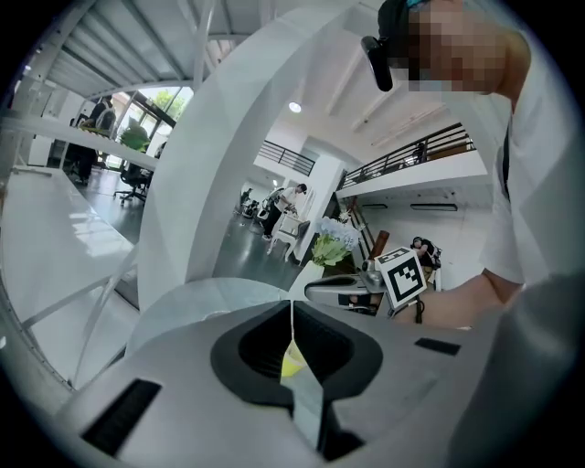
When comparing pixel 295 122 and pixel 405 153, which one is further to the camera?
pixel 295 122

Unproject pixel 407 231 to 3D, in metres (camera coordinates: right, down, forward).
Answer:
(2.909, -0.057, 2.937)

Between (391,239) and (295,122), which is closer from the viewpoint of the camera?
(391,239)

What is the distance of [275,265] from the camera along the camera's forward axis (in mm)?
2089

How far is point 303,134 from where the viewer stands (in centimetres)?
485.2

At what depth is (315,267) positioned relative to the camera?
14.56 inches

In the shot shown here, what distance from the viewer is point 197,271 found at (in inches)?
16.65

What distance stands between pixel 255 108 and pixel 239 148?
0.128m

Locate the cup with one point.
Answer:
[291, 364]

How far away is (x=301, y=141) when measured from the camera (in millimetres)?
4931

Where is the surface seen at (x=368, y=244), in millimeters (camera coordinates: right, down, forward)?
(1750, 244, 2949)

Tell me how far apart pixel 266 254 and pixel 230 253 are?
66.1 cm

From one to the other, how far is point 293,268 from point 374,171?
384.8cm

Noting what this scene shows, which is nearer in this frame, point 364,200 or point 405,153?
point 405,153

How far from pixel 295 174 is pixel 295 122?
2233mm

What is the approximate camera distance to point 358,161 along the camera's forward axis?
519.7 centimetres

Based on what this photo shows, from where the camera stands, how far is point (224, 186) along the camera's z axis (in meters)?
0.386

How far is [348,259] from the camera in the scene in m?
3.129
